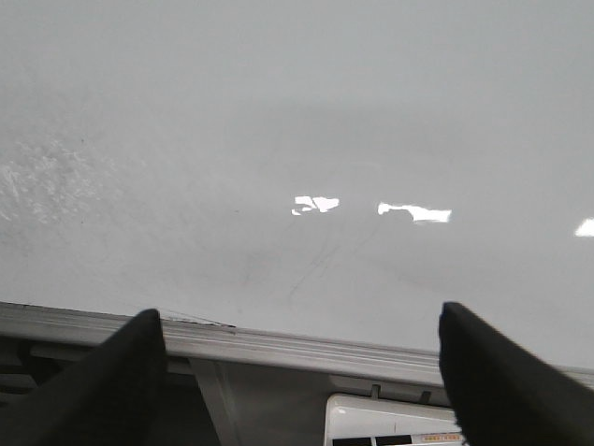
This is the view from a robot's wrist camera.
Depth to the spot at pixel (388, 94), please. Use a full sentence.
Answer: Looking through the camera, the spot at pixel (388, 94) is about 242 mm away.
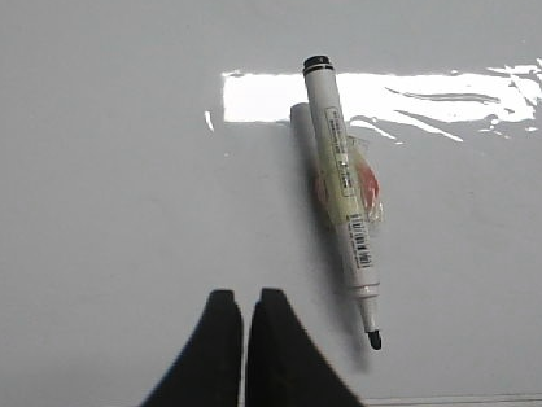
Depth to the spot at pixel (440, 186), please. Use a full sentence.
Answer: Looking through the camera, the spot at pixel (440, 186) is about 326 mm away.
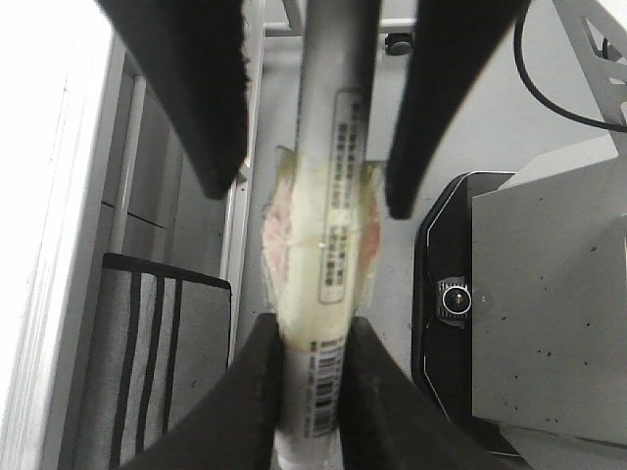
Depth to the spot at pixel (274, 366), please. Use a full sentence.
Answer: Looking through the camera, the spot at pixel (274, 366) is about 92 mm away.
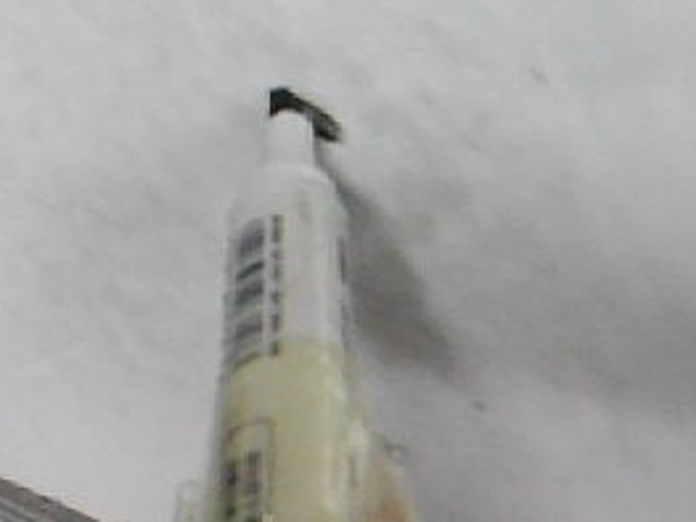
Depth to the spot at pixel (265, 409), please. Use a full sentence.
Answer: Looking through the camera, the spot at pixel (265, 409) is about 125 mm away.
